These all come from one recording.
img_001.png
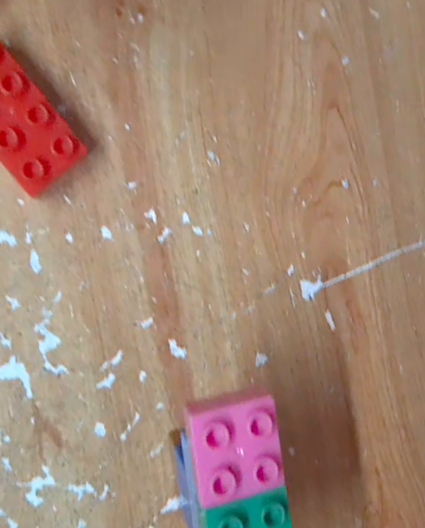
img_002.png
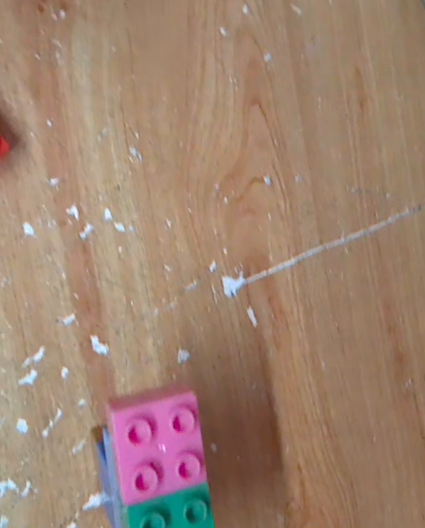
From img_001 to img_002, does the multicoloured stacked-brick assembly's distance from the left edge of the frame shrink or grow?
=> Shrink.
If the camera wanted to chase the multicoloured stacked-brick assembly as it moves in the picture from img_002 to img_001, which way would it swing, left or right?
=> Right.
